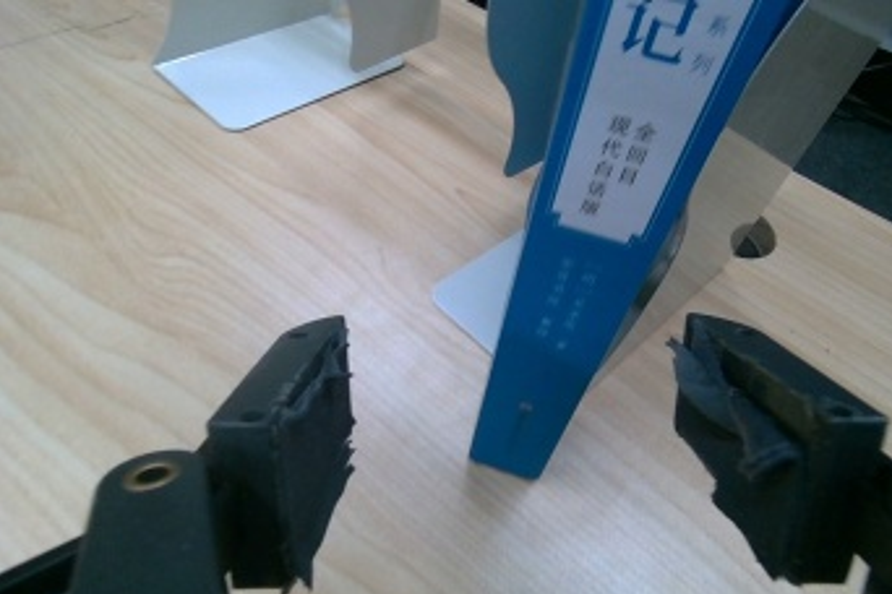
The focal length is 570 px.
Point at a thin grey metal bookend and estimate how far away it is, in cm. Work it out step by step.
Pixel: (256, 58)
Endpoints: (155, 65), (402, 65)
Span in pixels = 402 - 155 = 247 px
Actual span ≈ 15.3 cm
Depth = focal length · actual span / span in pixels = 570 · 15.3 / 247 = 35.3 cm
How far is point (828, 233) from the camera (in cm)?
32.7
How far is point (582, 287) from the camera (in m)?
0.136
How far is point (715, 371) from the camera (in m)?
0.088
